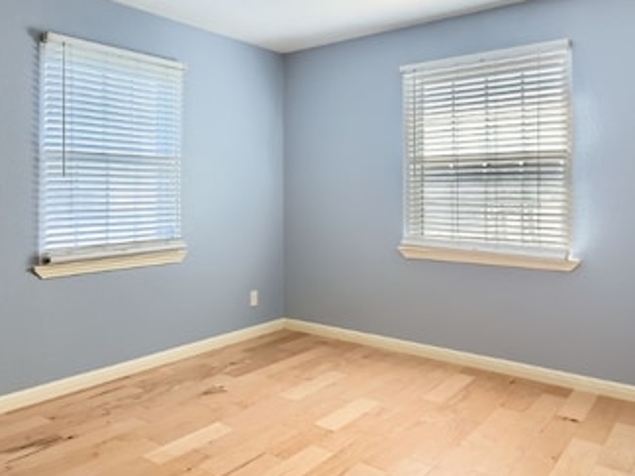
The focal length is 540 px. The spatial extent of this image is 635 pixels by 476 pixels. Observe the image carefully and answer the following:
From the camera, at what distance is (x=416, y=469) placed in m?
2.39

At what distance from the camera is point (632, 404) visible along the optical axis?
129 inches

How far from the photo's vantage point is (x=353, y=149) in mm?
4160

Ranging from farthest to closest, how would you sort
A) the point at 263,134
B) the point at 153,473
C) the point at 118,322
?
1. the point at 263,134
2. the point at 118,322
3. the point at 153,473

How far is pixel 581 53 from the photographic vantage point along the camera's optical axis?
10.9 feet

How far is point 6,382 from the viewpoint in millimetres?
2652

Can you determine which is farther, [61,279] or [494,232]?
[494,232]

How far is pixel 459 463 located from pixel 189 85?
8.98 feet

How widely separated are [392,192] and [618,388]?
67.8 inches

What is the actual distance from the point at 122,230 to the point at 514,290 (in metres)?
2.47

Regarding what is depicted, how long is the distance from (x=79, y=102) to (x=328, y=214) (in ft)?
6.99

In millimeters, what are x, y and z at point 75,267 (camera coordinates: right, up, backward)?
(-1406, -169, -2921)

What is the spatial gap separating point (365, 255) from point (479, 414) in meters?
1.48

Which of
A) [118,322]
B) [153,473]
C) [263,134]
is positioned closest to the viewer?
[153,473]

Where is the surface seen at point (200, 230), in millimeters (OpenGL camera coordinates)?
(-859, 63, -3778)

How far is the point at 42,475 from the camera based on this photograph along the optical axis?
6.83 feet

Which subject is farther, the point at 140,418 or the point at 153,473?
the point at 140,418

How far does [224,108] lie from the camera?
3904 mm

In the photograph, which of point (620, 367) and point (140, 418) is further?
point (620, 367)

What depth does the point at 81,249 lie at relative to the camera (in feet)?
9.70

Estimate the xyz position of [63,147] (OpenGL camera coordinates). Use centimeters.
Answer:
(-144, 51, -281)

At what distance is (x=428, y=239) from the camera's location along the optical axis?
392cm

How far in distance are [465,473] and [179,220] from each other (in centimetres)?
223
